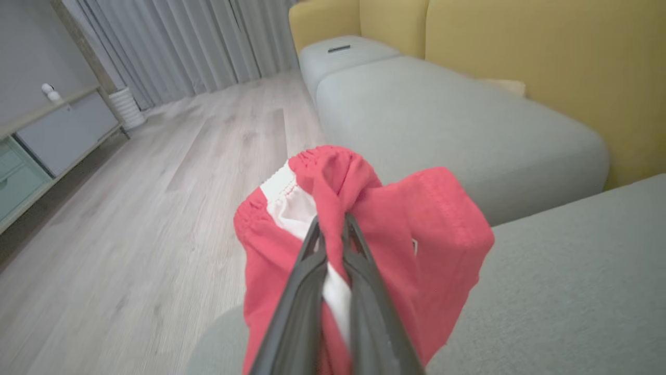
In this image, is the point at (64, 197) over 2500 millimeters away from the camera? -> Nope.
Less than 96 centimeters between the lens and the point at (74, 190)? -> Nope.
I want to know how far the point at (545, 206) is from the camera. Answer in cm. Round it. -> The point at (545, 206) sits about 56 centimeters away.
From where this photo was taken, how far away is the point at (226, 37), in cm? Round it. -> Maybe 291 centimeters.
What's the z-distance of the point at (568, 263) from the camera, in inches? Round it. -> The depth is 12 inches.
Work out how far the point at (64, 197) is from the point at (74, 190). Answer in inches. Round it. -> It comes to 3 inches.
